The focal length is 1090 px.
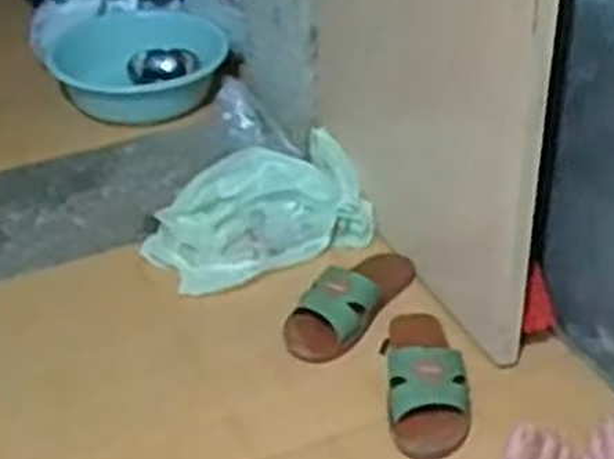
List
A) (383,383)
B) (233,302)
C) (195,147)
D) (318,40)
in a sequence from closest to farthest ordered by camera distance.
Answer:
(383,383) < (233,302) < (318,40) < (195,147)

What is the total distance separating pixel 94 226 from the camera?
1512 mm

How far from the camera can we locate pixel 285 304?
52.73 inches

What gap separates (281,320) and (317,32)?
0.426 m

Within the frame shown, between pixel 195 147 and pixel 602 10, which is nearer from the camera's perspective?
pixel 602 10

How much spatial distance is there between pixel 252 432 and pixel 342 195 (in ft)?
1.282

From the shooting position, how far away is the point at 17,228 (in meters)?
1.490

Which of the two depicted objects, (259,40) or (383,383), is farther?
(259,40)

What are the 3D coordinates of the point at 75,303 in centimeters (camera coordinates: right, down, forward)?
(-29.1, 9.3, 135.8)

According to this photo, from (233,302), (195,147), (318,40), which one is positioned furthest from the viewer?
(195,147)

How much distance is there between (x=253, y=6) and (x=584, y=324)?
0.692 m

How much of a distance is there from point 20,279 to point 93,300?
0.110m

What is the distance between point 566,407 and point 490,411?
0.282ft

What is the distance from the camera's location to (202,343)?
131.4 centimetres

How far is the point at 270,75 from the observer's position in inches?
63.05

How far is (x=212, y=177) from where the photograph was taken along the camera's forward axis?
150.5 centimetres

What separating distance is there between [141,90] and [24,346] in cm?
54.8

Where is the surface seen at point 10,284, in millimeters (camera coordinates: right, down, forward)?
(-385, 71, 1400)

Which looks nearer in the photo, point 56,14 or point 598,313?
point 598,313

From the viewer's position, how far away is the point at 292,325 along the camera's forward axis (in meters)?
1.298

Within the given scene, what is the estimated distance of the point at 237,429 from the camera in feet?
3.978

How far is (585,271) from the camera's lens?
4.168 ft

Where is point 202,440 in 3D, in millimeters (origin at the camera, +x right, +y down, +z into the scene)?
(-115, 233, 1200)
